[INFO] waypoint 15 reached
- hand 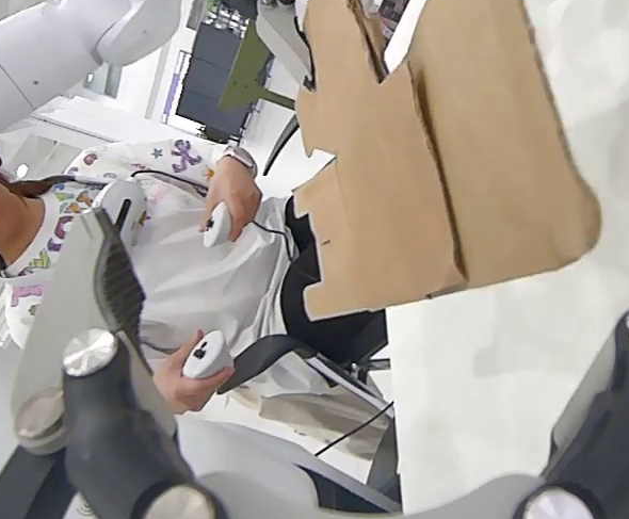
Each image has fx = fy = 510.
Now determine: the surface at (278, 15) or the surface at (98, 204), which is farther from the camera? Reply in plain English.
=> It would be the surface at (98, 204).
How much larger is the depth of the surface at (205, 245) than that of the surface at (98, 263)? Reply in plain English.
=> The surface at (205, 245) is farther by 77.7 cm.
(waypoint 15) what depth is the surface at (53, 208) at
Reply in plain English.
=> The camera is 87.8 cm from the surface at (53, 208).
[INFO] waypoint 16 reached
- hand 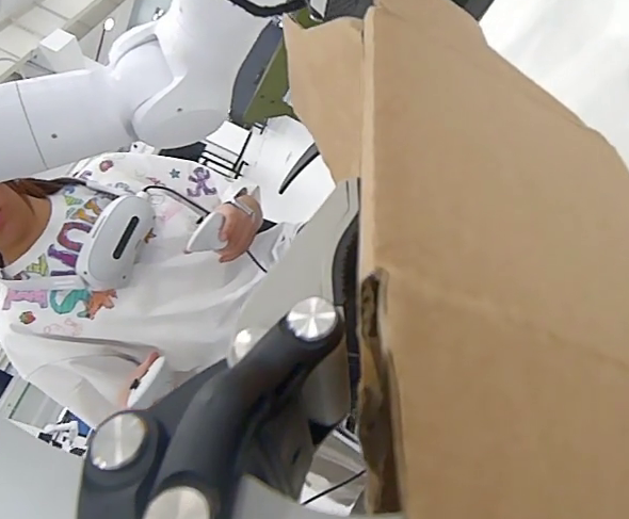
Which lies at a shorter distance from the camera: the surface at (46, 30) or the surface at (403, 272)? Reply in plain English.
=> The surface at (403, 272) is closest.
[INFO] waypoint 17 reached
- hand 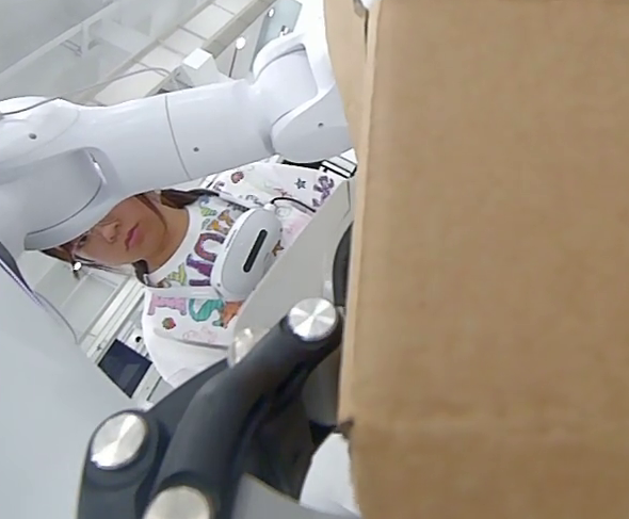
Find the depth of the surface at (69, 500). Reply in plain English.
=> The camera is 40.2 cm from the surface at (69, 500).
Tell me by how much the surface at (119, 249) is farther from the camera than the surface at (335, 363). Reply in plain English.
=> Roughly 75.1 cm.
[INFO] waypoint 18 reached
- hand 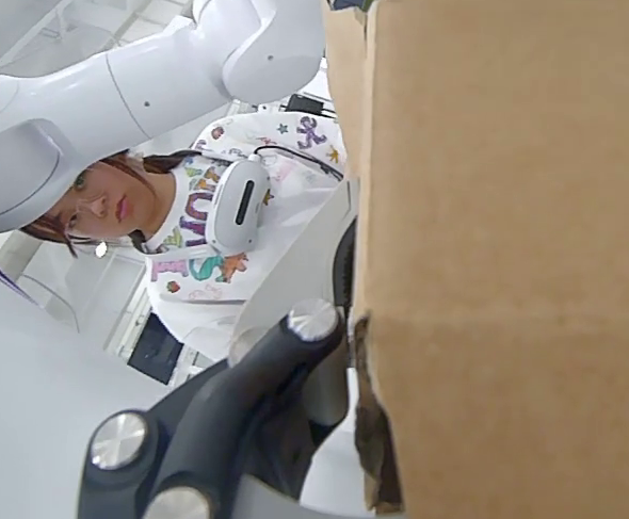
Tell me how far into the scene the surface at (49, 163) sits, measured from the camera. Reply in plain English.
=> Roughly 50.2 cm from the viewpoint.
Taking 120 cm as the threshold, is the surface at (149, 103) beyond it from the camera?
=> no
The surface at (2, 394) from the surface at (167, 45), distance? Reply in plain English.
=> It's about 29.9 cm.
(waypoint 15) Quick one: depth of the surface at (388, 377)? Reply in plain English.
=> It's 94.7 cm away.
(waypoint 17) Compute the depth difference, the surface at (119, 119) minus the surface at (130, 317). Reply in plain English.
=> About -438.5 cm.
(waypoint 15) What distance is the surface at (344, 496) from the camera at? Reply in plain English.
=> The camera is 59.5 cm from the surface at (344, 496).
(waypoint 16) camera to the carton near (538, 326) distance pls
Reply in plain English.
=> Roughly 7.0 cm from the viewpoint.
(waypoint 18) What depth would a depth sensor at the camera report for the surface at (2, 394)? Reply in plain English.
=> That's 38.6 cm.
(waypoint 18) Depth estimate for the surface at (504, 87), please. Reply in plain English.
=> 8.6 cm, roughly.
